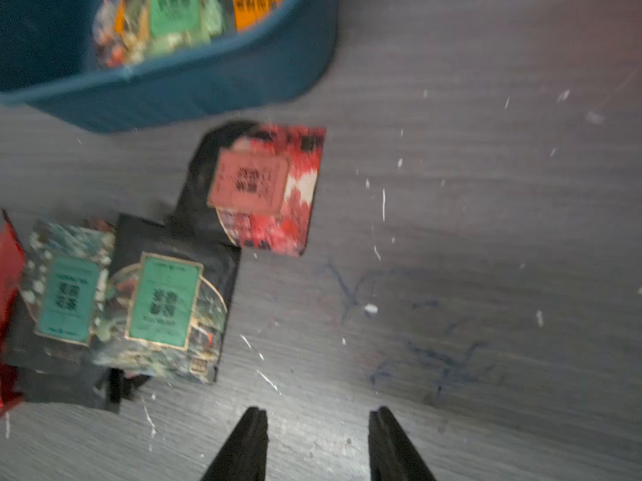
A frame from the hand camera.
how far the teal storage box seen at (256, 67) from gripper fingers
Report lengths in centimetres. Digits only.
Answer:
16.0
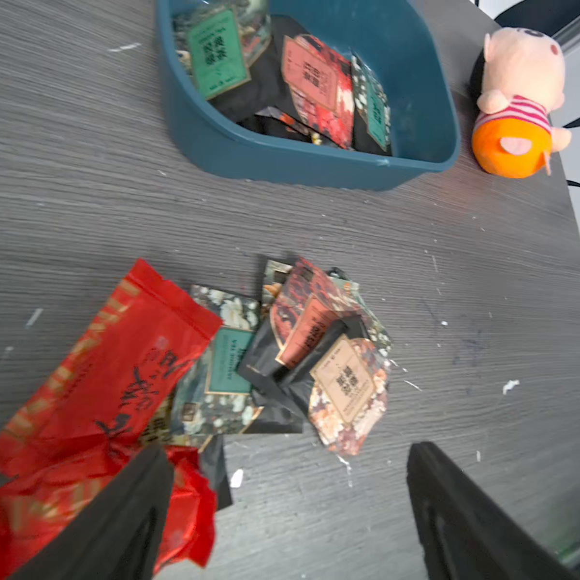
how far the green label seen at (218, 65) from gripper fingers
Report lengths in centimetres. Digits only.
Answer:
21.2
